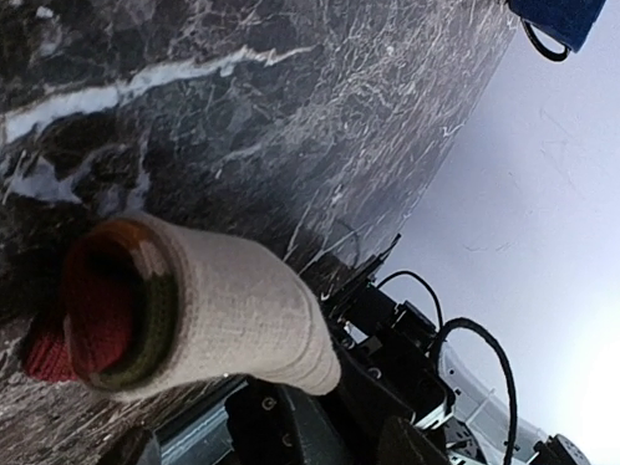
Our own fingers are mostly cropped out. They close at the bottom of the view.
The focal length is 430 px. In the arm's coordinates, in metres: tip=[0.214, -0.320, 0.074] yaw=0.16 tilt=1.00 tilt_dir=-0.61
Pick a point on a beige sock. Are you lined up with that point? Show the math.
Beige sock: pixel (250, 317)
Where the gripper would land if lowered straight down: (101, 287)
Gap right in the picture: about 0.018 m
Gap up in the picture: about 0.021 m, after correcting for the viewing angle (in raw pixels, the point is below the landing spot)
Picture right, in the arm's axes = (cos(yaw), sin(yaw)) = (cos(0.16), sin(0.16)) = (0.987, 0.159)
Picture up, in the arm's axes = (-sin(yaw), cos(yaw)) = (-0.159, 0.987)
Move = gap right * picture right + gap up * picture up = 0.018 * (0.987, 0.159) + 0.021 * (-0.159, 0.987) = (0.014, 0.024) m
New position = tip + move = (0.214, -0.320) + (0.014, 0.024) = (0.228, -0.296) m
Length of the move = sqrt(0.014^2 + 0.024^2) = 0.028 m
Lined up (within 0.02 m)? 0.028 >= 0.02, so no
